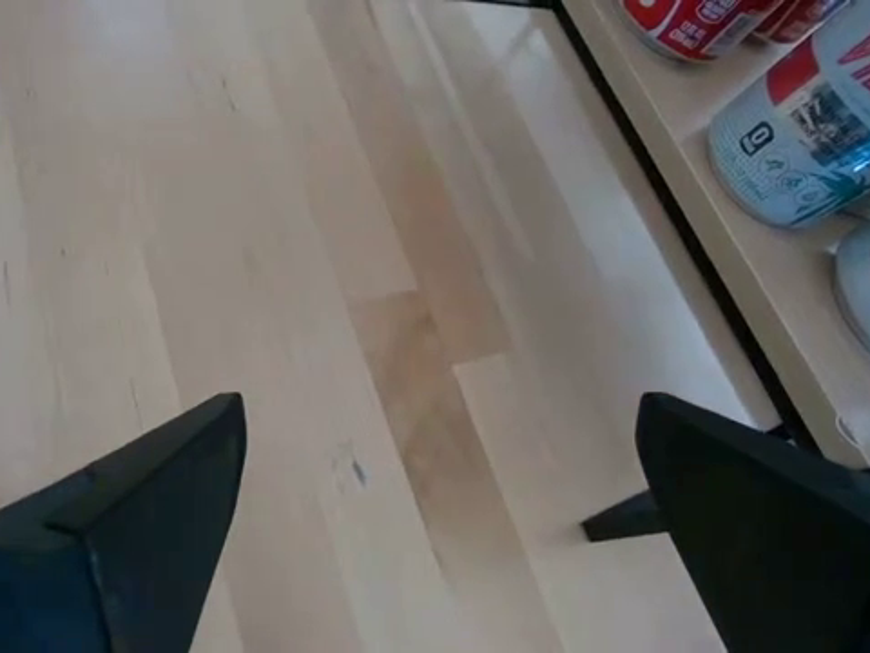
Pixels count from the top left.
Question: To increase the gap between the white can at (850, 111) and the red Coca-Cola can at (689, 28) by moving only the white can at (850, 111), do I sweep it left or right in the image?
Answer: Right.

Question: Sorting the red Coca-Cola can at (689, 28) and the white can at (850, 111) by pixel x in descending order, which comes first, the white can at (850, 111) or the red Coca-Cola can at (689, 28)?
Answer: The white can.

